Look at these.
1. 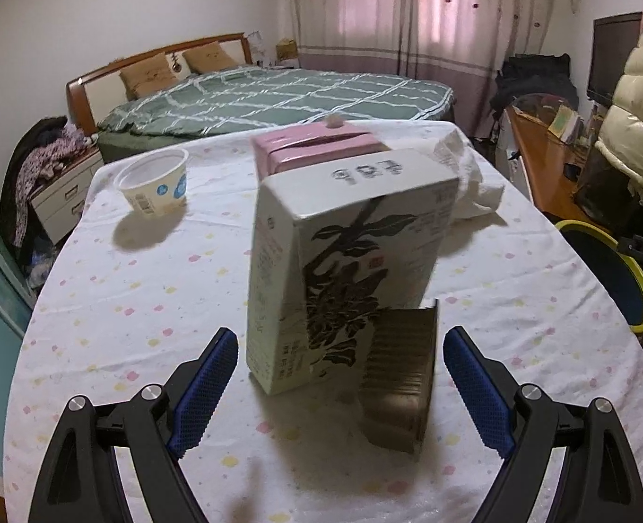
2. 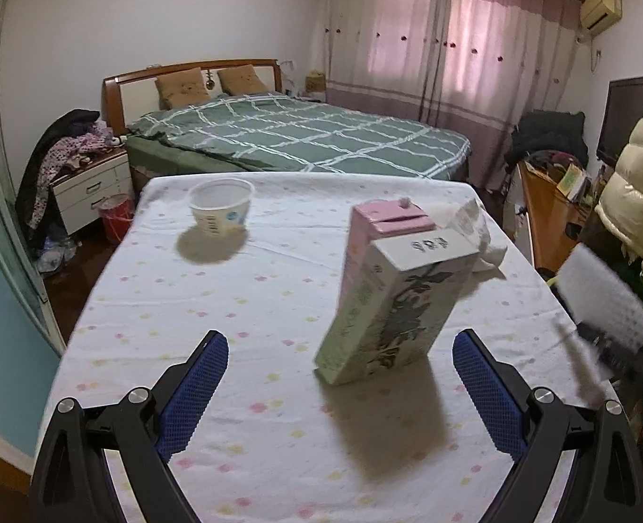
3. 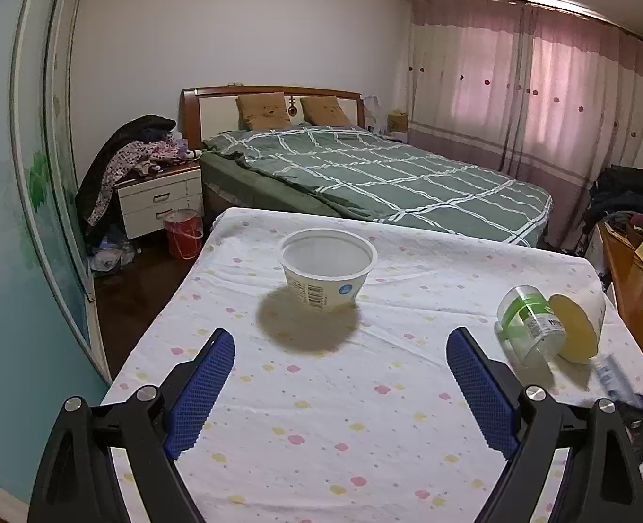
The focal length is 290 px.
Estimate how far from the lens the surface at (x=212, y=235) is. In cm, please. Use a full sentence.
The surface at (x=212, y=235) lies at roughly 38.2 cm from the camera.
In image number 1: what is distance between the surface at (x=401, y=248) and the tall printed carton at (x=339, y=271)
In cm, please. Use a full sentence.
The Euclidean distance from the surface at (x=401, y=248) to the tall printed carton at (x=339, y=271) measures 2.8 cm.
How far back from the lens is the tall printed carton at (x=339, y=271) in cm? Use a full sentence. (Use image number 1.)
The depth of the tall printed carton at (x=339, y=271) is 10.2 cm.
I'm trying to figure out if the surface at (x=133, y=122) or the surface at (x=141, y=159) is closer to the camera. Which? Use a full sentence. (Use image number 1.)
Of the two, the surface at (x=133, y=122) and the surface at (x=141, y=159), the one nearest the camera is the surface at (x=141, y=159).
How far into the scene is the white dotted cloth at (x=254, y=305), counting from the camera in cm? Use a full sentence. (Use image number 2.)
Measured from the camera, the white dotted cloth at (x=254, y=305) is 28.4 cm away.
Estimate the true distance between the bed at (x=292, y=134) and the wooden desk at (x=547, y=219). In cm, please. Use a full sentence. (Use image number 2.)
The distance separating the bed at (x=292, y=134) and the wooden desk at (x=547, y=219) is roughly 138.2 cm.
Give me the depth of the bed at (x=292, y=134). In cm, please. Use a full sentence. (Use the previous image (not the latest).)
The camera sees the bed at (x=292, y=134) at a depth of 153.0 cm.
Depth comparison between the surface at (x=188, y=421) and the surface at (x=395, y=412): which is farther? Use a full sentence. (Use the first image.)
Comparing the surface at (x=395, y=412) and the surface at (x=188, y=421), the more distant object is the surface at (x=395, y=412).
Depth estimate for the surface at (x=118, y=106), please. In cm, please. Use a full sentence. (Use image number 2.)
The surface at (x=118, y=106) is at a depth of 154.5 cm.
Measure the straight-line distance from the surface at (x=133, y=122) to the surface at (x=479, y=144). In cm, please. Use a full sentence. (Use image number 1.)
The distance from the surface at (x=133, y=122) to the surface at (x=479, y=144) is 290.3 cm.
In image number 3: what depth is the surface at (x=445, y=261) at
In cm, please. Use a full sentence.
The photo places the surface at (x=445, y=261) at a depth of 35.8 cm.
